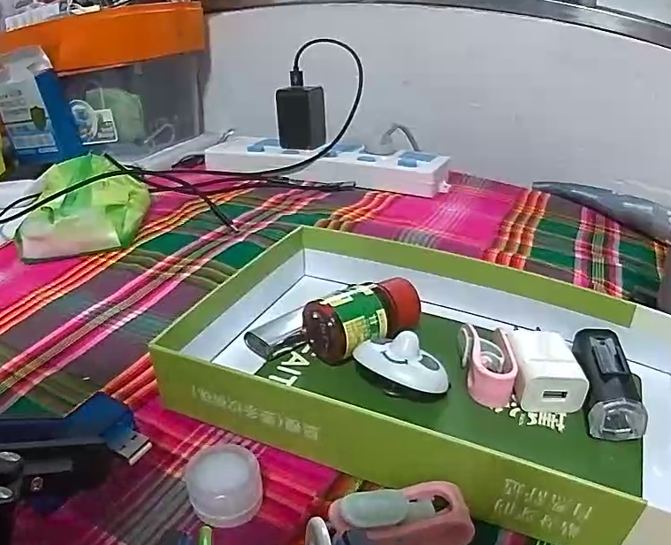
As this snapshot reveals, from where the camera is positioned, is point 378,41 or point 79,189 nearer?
point 79,189

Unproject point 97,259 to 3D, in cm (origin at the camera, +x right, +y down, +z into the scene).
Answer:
(-18.0, -1.6, 39.1)

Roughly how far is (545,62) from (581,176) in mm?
149

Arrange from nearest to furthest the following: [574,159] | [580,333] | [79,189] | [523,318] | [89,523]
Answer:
[89,523] < [580,333] < [523,318] < [79,189] < [574,159]

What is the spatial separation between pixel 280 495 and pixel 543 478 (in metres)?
0.097

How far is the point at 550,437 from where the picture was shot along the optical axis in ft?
0.723

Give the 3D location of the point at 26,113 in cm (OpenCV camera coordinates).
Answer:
(-40.2, -24.2, 64.1)

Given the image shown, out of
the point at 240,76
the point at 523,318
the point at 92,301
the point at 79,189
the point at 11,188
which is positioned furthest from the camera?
the point at 240,76

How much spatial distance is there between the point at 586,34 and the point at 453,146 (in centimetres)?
24.1

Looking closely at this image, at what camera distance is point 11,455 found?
132 millimetres

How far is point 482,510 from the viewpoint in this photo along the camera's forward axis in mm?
177

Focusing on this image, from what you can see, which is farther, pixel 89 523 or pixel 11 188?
pixel 11 188

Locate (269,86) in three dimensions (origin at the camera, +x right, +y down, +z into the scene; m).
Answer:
(-0.087, -0.278, 0.767)

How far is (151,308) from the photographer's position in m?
0.320

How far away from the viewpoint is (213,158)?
23.09 inches

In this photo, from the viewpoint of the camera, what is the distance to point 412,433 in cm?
17.7

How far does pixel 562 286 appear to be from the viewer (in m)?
0.280

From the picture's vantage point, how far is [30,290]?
0.352 m

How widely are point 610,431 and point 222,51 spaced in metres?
0.743

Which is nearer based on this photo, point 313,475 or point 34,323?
point 313,475

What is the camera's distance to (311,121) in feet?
1.820

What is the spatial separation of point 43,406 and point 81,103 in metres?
0.568

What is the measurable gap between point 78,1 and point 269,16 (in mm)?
262
